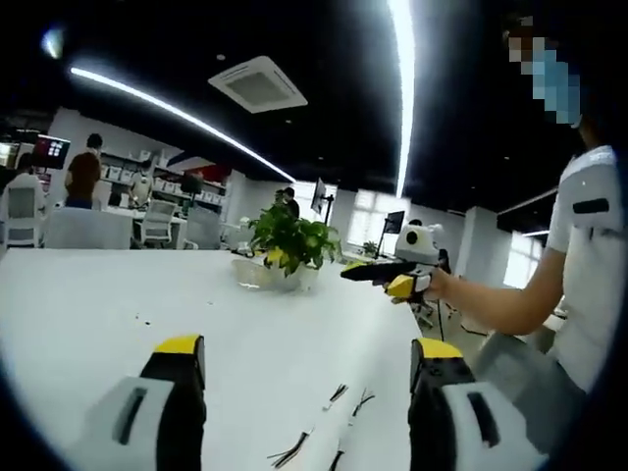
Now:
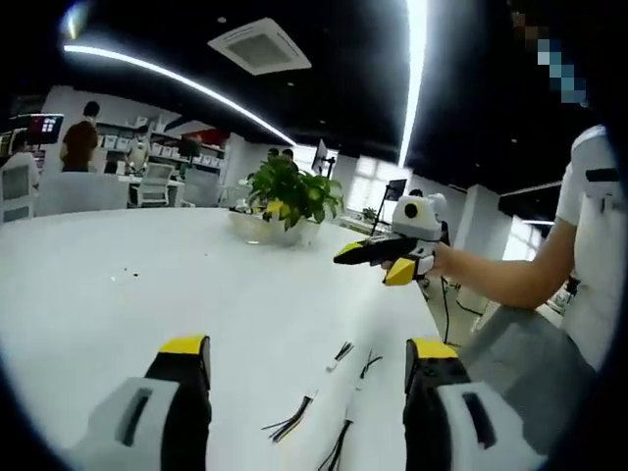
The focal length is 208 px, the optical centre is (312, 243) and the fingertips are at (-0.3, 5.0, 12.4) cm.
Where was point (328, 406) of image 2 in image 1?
[324, 441]
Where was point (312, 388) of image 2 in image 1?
[308, 425]
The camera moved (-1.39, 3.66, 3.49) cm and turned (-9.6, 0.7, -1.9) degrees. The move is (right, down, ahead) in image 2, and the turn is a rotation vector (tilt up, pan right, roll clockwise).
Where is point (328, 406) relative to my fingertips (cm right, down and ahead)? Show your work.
Same point in image 1: (324, 441)
Lens distortion: too large to triangulate
Depth by eye ≈ 17.4 cm
Right of the camera ≈ 1.8 cm
Down from the camera ≈ 17.8 cm
From the fingertips = (right, down, depth) − fingertips = (1.8, 17.8, 17.4) − (-0.3, 5.0, 12.4) = (2.1, 12.8, 5.0) cm
Is that point where the fingertips would close? no
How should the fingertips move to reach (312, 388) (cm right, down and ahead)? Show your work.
Same point in image 1: (308, 425)
Lens distortion: too large to triangulate
Depth by eye ≈ 19.8 cm
Right of the camera ≈ 0.0 cm
Down from the camera ≈ 16.9 cm
From the fingertips = (right, down, depth) − fingertips = (0.0, 16.9, 19.8) − (-0.3, 5.0, 12.4) = (0.3, 11.9, 7.4) cm
Is that point where the fingertips would close? no
